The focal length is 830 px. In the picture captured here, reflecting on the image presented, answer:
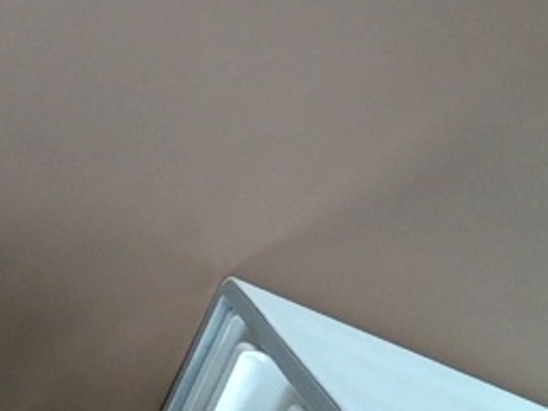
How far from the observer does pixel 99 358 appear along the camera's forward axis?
492mm

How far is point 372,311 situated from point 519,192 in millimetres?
118

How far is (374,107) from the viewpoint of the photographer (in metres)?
0.505

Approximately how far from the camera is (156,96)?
1.523 feet

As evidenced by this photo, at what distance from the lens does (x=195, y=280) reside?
49.8 cm

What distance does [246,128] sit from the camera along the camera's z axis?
0.485 metres

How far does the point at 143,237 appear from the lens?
48.2 centimetres

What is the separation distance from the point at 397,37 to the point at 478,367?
0.728 feet

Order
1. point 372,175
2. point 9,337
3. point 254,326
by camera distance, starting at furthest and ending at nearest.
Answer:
point 372,175, point 9,337, point 254,326

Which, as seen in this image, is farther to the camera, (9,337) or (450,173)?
(450,173)

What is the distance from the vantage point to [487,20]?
20.20 inches

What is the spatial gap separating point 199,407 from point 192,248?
9.1 cm

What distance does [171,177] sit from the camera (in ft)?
1.569

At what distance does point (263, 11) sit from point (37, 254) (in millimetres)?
191

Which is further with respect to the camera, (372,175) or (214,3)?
(372,175)

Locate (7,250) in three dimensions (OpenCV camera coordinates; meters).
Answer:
(-0.153, 0.026, 0.459)

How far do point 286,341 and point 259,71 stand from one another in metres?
0.162

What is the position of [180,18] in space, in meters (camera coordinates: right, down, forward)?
(-0.053, -0.105, 0.458)

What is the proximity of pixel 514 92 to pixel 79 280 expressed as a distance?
0.286 meters

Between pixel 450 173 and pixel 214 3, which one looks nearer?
pixel 214 3

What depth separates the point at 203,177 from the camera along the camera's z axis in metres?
0.484

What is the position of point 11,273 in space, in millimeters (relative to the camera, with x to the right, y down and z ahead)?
(-151, 40, 464)

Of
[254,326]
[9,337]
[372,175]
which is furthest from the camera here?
[372,175]
